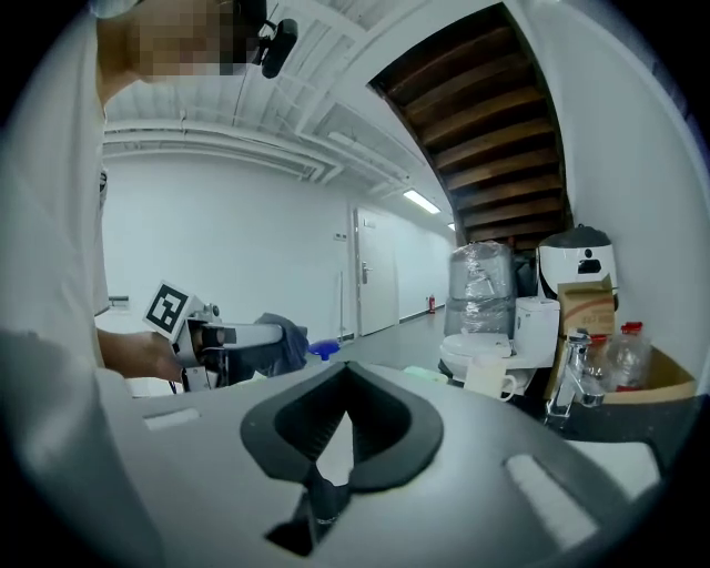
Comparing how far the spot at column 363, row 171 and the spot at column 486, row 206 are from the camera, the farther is the spot at column 363, row 171.
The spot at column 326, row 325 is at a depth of two hundred fifteen centimetres.
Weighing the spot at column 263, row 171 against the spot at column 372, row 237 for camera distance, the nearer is the spot at column 263, row 171.
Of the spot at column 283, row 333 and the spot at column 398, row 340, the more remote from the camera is the spot at column 398, row 340.
